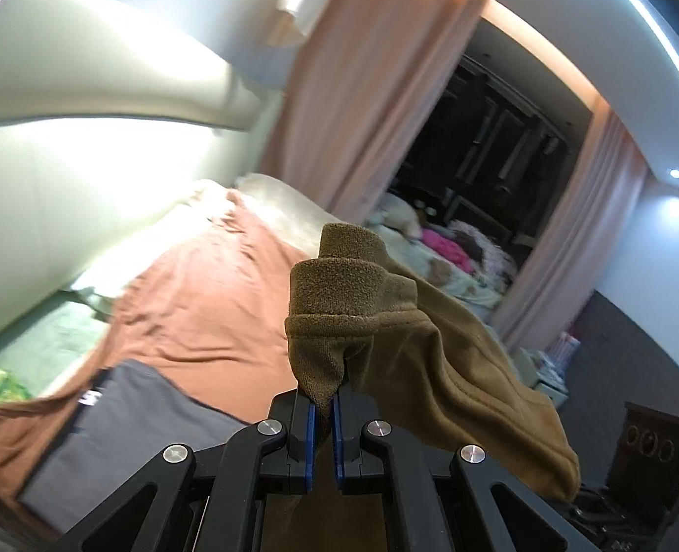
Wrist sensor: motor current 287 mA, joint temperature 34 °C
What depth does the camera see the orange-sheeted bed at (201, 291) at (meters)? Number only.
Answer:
0.63
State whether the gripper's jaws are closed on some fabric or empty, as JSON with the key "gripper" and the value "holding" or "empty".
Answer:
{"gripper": "holding"}
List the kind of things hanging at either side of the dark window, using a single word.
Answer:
Curtains
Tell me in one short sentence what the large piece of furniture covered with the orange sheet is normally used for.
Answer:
It is normally used for sleeping on.
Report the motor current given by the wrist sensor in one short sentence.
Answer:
The motor current is 287 mA.
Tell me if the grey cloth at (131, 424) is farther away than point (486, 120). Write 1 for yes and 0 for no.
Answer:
0
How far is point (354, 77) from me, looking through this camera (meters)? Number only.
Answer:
1.36
